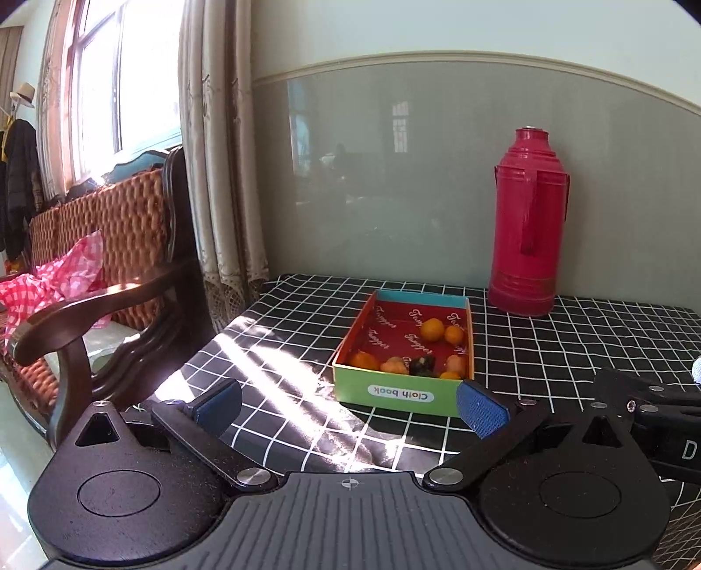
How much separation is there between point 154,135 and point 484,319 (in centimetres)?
130.1

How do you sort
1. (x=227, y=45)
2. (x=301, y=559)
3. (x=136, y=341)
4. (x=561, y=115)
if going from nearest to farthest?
(x=301, y=559)
(x=561, y=115)
(x=227, y=45)
(x=136, y=341)

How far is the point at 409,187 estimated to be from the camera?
71.0cm

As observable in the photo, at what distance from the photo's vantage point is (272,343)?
1.774ft

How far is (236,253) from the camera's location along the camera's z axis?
0.778 meters

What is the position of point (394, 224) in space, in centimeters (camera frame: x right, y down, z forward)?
(10.4, -18.4, 75.4)

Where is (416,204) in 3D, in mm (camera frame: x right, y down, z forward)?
(152, -226, 719)

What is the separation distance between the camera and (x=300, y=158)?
766 mm

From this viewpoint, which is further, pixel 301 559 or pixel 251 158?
pixel 251 158

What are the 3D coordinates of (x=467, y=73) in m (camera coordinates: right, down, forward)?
(0.259, -0.506, 0.557)

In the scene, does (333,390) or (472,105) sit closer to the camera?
(333,390)

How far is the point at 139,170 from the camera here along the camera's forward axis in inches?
33.30

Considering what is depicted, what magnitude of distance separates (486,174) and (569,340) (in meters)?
0.391

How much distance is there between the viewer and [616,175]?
517 millimetres

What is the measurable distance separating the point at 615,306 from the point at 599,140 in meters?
0.383

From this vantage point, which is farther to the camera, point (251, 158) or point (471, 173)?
point (251, 158)

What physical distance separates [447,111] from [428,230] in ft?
0.936

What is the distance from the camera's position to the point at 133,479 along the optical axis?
5.1 cm

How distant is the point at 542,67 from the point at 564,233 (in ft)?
1.278

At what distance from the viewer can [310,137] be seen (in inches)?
29.01

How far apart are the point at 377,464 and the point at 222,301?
630 millimetres

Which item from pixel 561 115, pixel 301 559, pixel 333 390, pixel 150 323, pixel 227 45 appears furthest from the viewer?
pixel 150 323

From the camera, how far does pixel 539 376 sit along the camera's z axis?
413 mm
